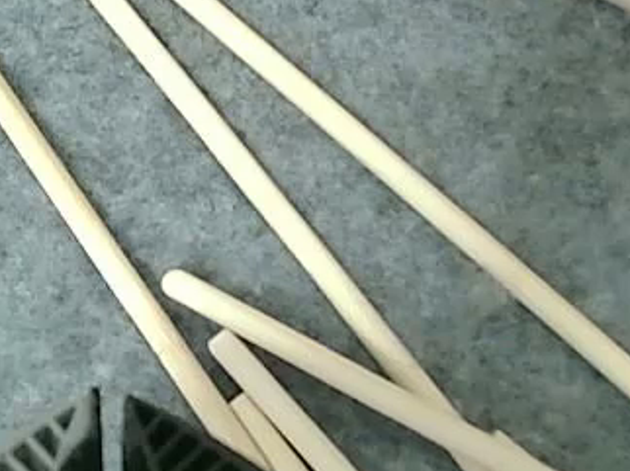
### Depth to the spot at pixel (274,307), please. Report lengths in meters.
~0.171 m

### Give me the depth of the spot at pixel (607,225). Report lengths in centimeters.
~17.9 cm

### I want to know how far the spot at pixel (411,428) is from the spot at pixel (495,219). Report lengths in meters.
~0.044 m

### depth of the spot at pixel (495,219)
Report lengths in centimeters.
~17.8 cm

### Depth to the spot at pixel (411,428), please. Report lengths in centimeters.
~16.3 cm

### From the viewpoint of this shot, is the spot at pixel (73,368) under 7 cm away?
no

